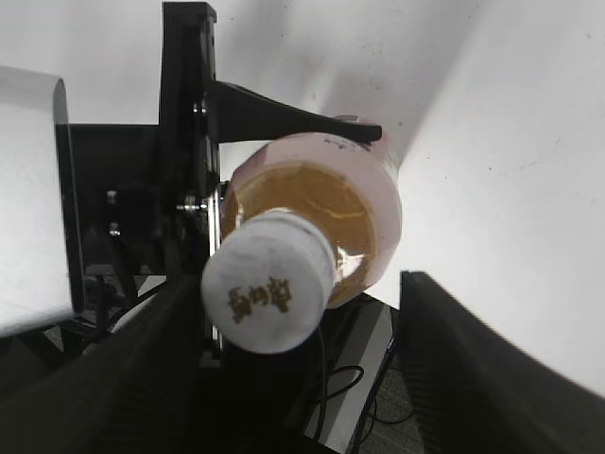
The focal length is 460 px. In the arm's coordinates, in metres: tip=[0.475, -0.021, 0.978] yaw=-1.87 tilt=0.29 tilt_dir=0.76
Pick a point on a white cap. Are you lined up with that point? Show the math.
White cap: at (269, 293)
Going straight down, the gripper lands at: (300, 307)
Error right in the picture: about -0.003 m
Error up in the picture: about 0.012 m
Picture right, in the arm's axes = (cos(yaw), sin(yaw)) = (cos(-1.87), sin(-1.87)) = (-0.295, -0.956)
Picture up, in the arm's axes = (-sin(yaw), cos(yaw)) = (0.956, -0.295)
Move = error right * picture right + error up * picture up = -0.003 * (-0.295, -0.956) + 0.012 * (0.956, -0.295) = (0.012, -0.001) m
Target = tip + move = (0.475, -0.021) + (0.012, -0.001) = (0.487, -0.022) m
Length of the move = sqrt(0.012^2 + (-0.001)^2) = 0.012 m
Lined up (within 0.02 m)? 0.012 < 0.02, so yes
